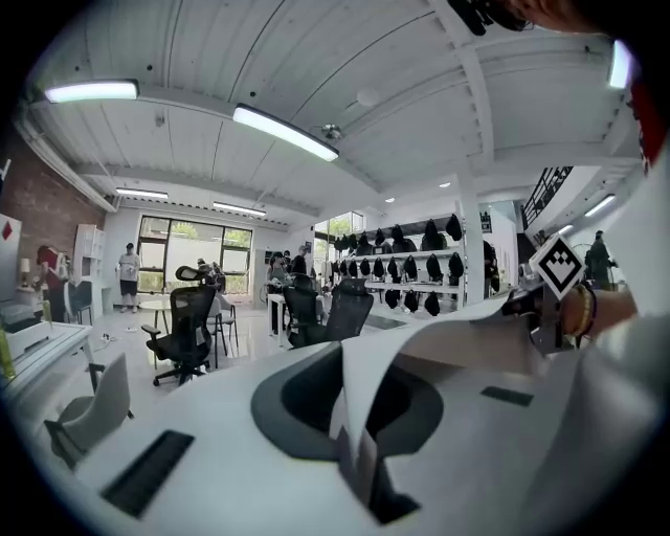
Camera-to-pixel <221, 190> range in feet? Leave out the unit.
8.1

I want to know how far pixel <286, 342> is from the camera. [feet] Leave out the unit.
7.6

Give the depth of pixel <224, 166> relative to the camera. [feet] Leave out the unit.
6.6

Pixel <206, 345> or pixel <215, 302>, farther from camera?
pixel <215, 302>

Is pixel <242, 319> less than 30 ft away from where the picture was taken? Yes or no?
Yes.

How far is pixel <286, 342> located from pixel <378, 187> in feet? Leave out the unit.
10.2

